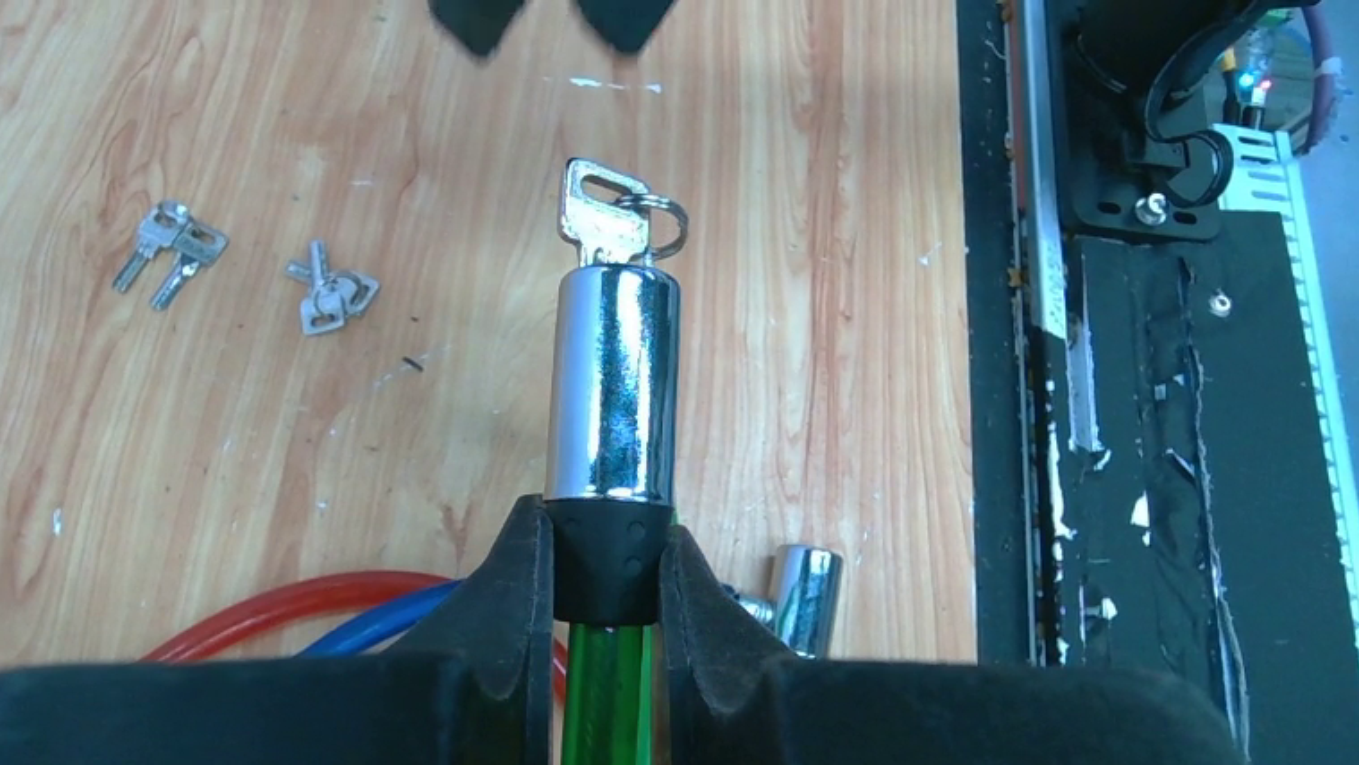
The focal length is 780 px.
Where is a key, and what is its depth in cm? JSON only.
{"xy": [199, 242], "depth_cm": 32.1}
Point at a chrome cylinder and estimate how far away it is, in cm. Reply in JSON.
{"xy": [611, 443], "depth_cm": 12.1}
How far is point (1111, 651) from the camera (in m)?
0.295
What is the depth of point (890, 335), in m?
0.329
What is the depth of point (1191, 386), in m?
0.327
